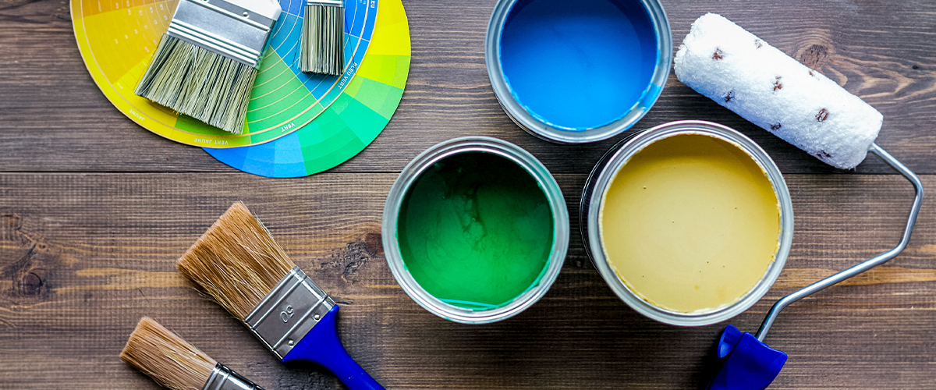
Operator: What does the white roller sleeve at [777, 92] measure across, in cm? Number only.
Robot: 4.6
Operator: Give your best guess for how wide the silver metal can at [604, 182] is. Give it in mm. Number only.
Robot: 120
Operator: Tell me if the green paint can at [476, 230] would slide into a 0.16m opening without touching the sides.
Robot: yes
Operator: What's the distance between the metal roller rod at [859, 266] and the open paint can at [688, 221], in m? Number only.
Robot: 0.136
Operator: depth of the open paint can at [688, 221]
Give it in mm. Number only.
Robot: 369
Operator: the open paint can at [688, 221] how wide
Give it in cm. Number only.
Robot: 12.1
